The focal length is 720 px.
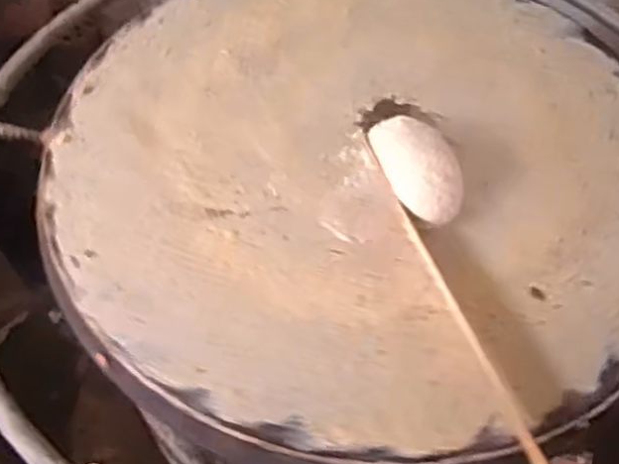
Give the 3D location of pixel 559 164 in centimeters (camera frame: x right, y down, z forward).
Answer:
(25.3, -6.9, 71.3)

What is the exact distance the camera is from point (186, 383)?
587 millimetres

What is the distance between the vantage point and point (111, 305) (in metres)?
0.61

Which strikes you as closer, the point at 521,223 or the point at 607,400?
the point at 607,400

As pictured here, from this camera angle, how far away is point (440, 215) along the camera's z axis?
0.64m

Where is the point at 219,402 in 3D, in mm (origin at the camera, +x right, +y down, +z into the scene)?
(-70, 134, 567)

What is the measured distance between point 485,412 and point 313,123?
340mm

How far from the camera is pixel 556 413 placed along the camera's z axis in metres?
0.56

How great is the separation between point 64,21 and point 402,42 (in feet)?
1.26

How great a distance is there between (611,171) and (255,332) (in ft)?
1.30

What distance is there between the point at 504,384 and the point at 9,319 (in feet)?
2.31

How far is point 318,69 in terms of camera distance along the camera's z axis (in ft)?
2.57

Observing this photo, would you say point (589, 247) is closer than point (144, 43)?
Yes

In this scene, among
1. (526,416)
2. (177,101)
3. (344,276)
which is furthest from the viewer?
(177,101)

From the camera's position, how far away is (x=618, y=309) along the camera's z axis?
0.62 meters

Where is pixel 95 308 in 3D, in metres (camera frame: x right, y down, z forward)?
(-0.178, 0.064, 0.611)

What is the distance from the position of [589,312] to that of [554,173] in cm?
15.5

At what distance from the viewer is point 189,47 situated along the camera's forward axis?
0.81 meters

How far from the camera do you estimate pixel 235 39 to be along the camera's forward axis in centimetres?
81.2

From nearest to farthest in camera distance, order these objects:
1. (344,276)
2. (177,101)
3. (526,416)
(526,416) → (344,276) → (177,101)

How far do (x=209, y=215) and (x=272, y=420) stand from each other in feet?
0.69

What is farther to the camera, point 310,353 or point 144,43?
point 144,43

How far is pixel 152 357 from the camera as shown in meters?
0.60
